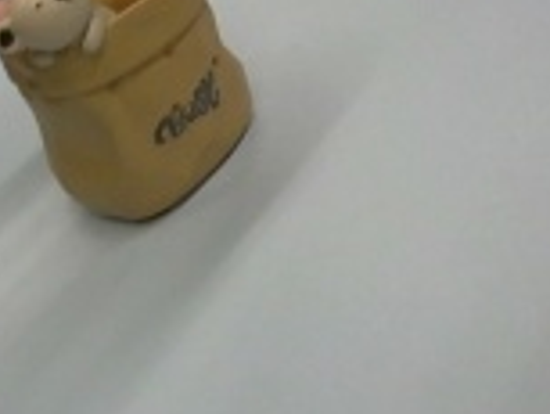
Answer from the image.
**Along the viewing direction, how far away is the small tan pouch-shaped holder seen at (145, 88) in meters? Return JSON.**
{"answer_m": 0.262}

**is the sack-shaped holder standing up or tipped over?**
It's standing upright on the surface.

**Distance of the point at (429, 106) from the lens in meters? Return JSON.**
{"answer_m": 0.292}

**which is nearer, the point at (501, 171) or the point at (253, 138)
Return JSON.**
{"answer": "point at (501, 171)"}

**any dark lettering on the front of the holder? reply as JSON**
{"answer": "yes"}

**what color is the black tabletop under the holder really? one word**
White

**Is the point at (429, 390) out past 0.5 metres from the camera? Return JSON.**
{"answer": false}

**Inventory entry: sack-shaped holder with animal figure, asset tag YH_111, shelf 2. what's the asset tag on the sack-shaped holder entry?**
The asset tag is YH_111.

